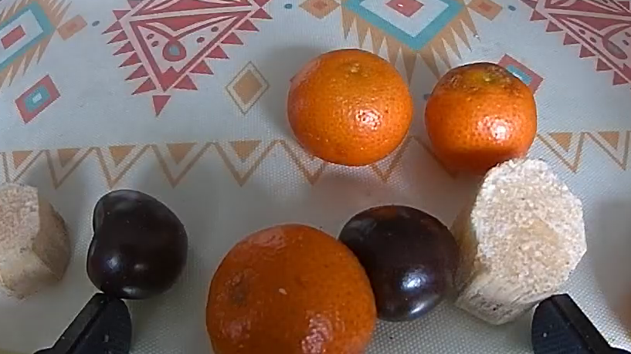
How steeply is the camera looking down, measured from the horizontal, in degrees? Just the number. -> 56
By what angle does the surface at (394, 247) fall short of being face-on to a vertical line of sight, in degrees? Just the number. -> 8
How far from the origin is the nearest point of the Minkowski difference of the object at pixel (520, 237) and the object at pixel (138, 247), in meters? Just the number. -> 0.064
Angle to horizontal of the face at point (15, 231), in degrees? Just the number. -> 5
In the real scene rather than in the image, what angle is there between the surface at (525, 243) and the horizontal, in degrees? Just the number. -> 14
